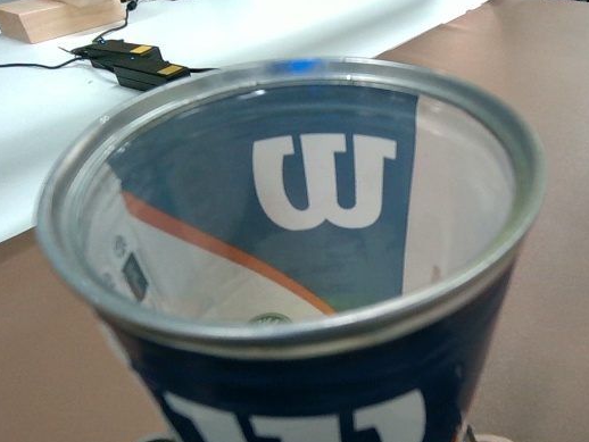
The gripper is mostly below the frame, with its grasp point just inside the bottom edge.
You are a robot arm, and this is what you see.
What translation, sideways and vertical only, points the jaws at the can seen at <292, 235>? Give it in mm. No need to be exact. Left: 13 mm / up: 70 mm.
